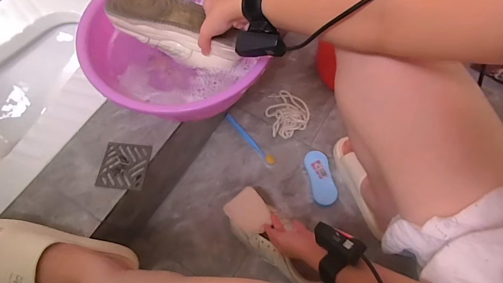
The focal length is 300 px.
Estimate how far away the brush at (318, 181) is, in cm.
72.3
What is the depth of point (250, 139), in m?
0.770
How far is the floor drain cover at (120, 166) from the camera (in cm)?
56.4
